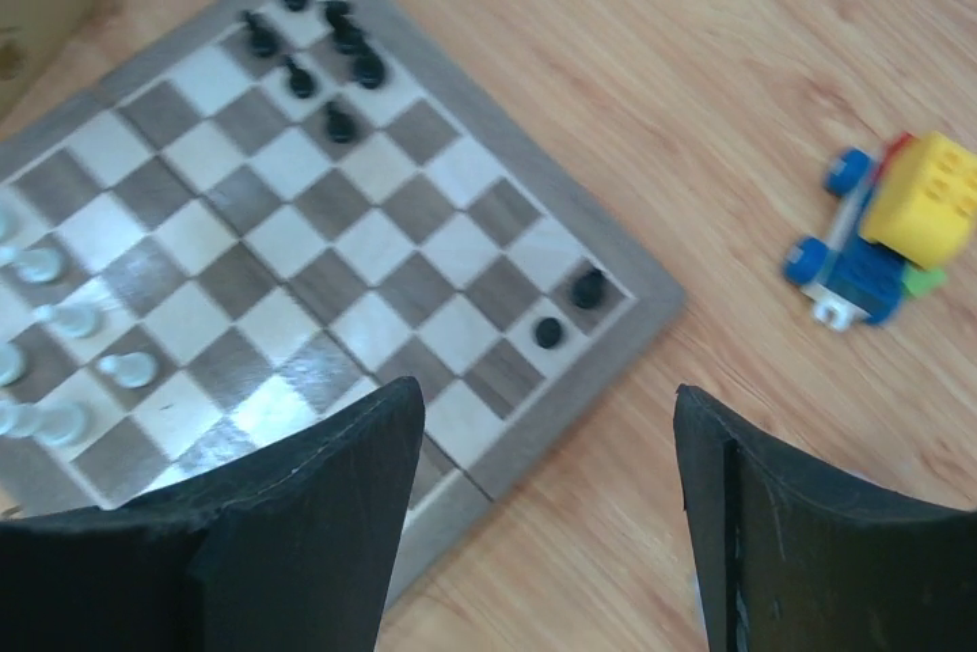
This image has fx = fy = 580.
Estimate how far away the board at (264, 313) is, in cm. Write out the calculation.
True span: about 28.7 cm
Edges: (56, 110), (476, 520)
Span in the image = sqrt((476 - 56)^2 + (520 - 110)^2) = 587 px
Depth = focal length * true span / span in the image = 580 * 28.7 / 587 = 28.4 cm
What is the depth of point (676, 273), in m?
0.33
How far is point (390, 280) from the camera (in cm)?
28.8
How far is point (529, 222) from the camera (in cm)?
30.3
